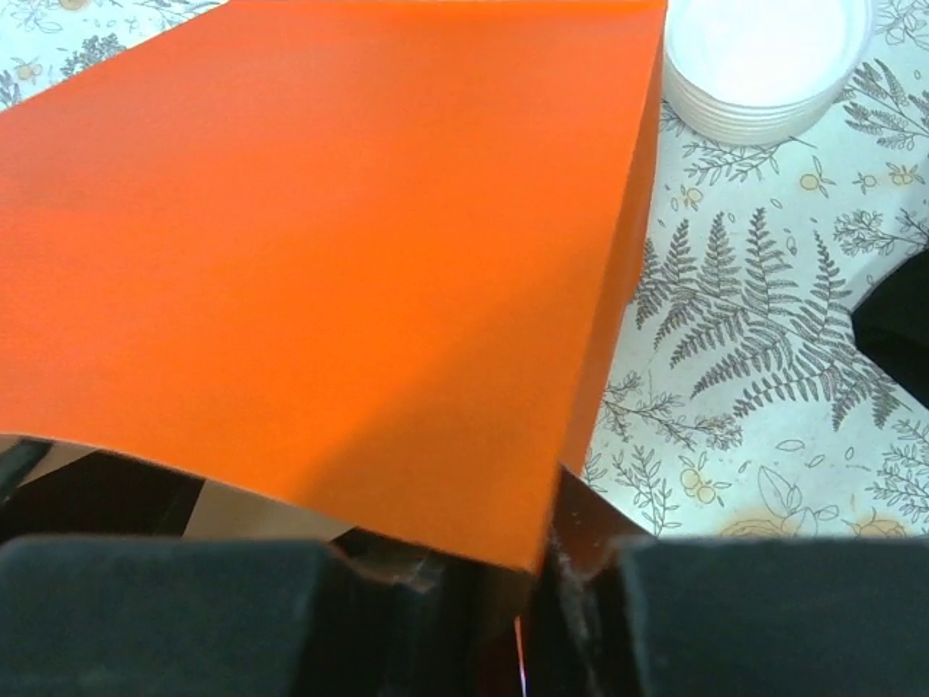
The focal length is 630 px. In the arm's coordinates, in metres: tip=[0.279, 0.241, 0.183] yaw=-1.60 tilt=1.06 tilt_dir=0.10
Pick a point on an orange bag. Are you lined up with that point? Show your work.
Orange bag: pixel (260, 269)
Going straight down, the gripper lands at: (500, 432)
Error right in the picture ≈ -0.036 m
Error up in the picture ≈ 0.029 m
Picture right, in the arm's axes = (cos(yaw), sin(yaw)) = (cos(-1.60), sin(-1.60)) = (-0.029, -1.000)
Picture up, in the arm's axes = (-sin(yaw), cos(yaw)) = (1.000, -0.029)
Move = error right × picture right + error up × picture up = -0.036 × (-0.029, -1.000) + 0.029 × (1.000, -0.029) = (0.030, 0.035) m
New position = tip + move = (0.279, 0.241) + (0.030, 0.035) = (0.309, 0.276) m
Distance to move = √(0.030² + 0.035²) = 0.046 m
Lined up (within 0.02 m)? 0.046 ≥ 0.02, so no
